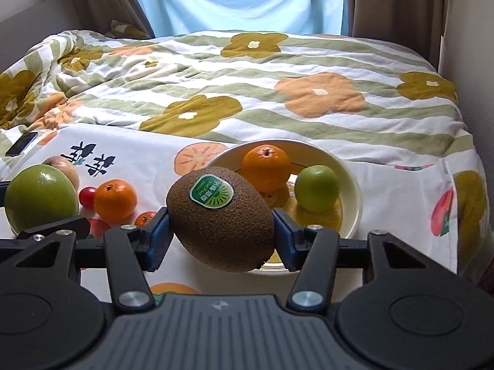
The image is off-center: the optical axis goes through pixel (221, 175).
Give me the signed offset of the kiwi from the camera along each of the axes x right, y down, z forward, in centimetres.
(0.1, 3.1, 11.9)
